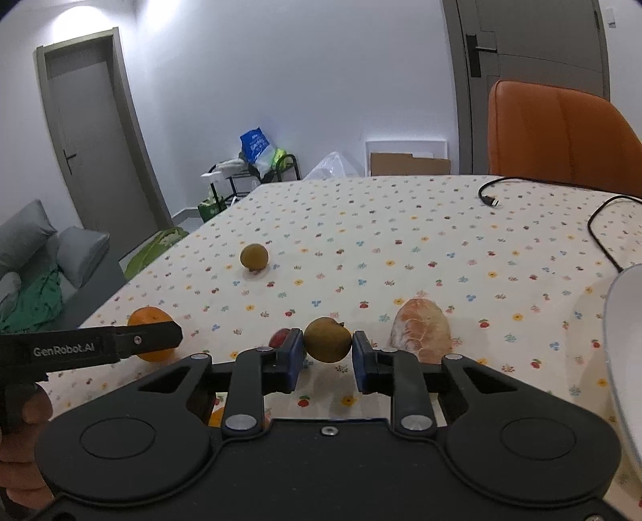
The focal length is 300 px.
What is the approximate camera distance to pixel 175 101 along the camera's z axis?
190.7 cm

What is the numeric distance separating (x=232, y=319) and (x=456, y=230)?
0.229 metres

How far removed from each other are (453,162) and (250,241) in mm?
1450

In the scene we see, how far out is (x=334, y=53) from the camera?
1.356 metres

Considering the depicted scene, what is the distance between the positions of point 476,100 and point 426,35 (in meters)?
0.424

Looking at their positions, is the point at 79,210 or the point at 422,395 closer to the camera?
the point at 422,395

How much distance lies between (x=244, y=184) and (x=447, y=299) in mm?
2054

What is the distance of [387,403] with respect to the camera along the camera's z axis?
152mm

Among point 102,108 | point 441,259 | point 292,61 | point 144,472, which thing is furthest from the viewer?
point 102,108

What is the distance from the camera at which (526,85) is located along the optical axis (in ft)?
1.376

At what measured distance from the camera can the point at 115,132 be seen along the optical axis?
191.6 centimetres

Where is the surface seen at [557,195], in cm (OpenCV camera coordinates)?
(31.4, -9.7, 31.6)

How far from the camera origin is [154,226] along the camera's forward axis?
248.7 cm

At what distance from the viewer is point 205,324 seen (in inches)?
9.24

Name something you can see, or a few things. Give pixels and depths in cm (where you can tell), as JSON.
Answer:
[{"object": "brownish-green fruit", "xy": [327, 340], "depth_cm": 13.1}, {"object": "small red fruit", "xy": [280, 338]}]

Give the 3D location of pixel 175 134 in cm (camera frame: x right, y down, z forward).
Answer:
(-129.0, -110.0, 209.4)

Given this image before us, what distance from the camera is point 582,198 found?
0.301 metres

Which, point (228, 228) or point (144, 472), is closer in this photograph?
point (144, 472)
